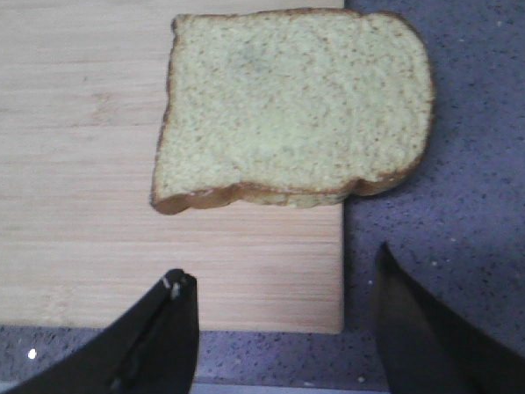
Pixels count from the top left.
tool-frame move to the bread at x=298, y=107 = 0.9 cm right, 2.7 cm up, 12.5 cm forward
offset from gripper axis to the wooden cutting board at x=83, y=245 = 10.3 cm left, 4.3 cm down
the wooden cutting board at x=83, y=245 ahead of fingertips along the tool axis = 10.4 cm
